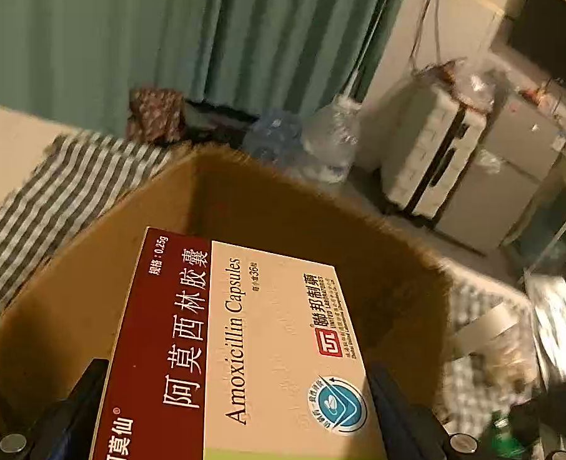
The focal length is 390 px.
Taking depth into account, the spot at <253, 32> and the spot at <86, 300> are 1908 millimetres apart.
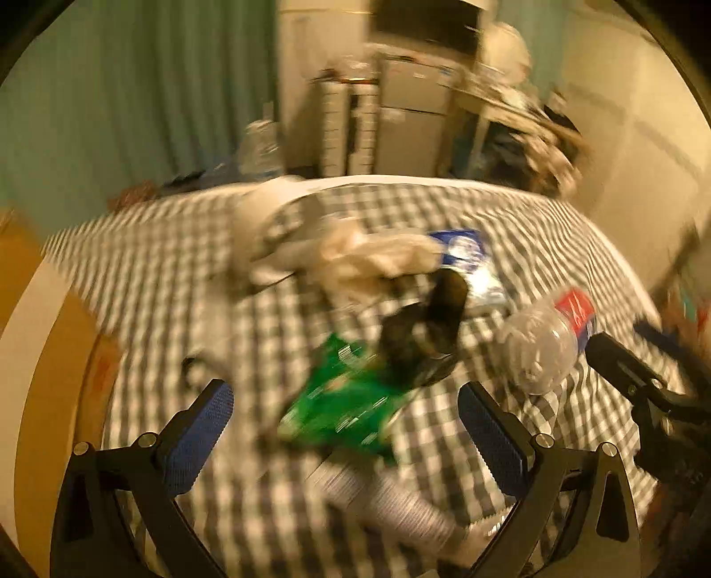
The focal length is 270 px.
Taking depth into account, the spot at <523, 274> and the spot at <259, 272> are 239 millimetres apart.
